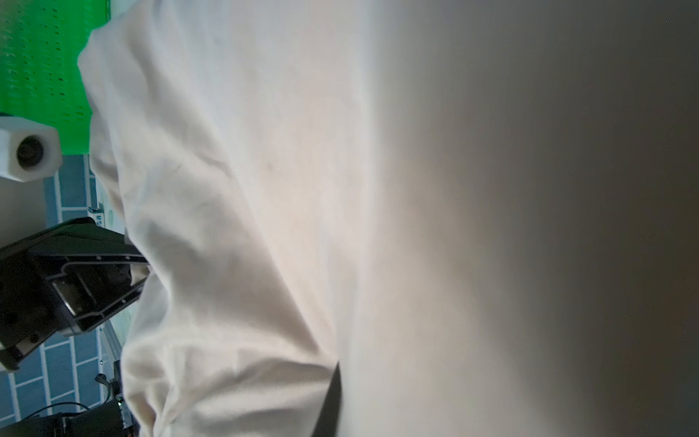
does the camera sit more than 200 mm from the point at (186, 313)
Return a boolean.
false
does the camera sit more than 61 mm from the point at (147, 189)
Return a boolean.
true
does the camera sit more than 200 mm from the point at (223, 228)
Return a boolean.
false
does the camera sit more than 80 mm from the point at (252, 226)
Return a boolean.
true
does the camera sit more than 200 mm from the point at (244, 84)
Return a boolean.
false
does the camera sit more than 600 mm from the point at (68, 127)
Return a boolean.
false
